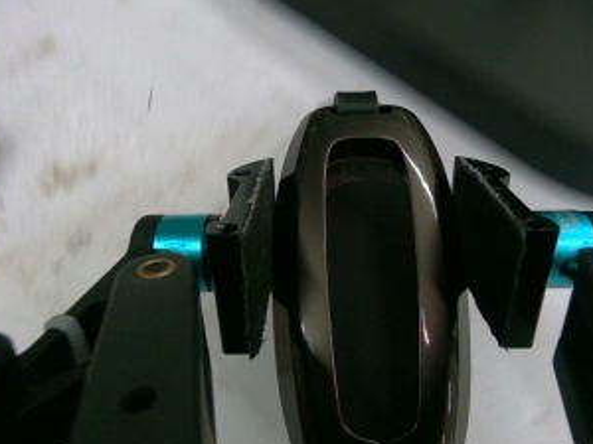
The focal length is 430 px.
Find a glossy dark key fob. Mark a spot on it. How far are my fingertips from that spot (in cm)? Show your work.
Where the fingertips would meet: pixel (363, 241), depth ≈ 11.2 cm
Glossy dark key fob: pixel (366, 277), depth ≈ 9.5 cm
Forward = object depth − fingertip depth = 9.5 − 11.2 = -1.7 cm
Right of the fingertips ≈ -0.1 cm
Down from the fingertips ≈ 0.7 cm
Total distance = √(forward² + right² + down²) = √((-1.7)² + (-0.1)² + 0.7²) = 1.8 cm
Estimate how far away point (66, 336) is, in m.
0.07
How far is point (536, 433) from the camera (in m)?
0.13
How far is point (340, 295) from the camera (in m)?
0.09
